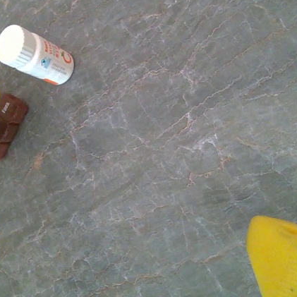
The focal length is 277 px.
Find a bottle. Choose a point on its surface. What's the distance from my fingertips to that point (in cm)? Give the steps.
Where the fingertips would meet: at (121, 229), depth ≈ 9.3 cm
Bottle: at (32, 56), depth ≈ 28.4 cm
Ahead = object depth - fingertip depth = 28.4 - 9.3 = 19.1 cm
Right of the fingertips ≈ -9.1 cm
Down from the fingertips ≈ -10.7 cm
Straight-line distance = √(ahead² + right² + down²) = √(19.1² + (-9.1)² + (-10.7)²) = 23.7 cm
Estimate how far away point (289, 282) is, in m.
0.072
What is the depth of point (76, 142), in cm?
32.3
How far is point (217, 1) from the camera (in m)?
0.268
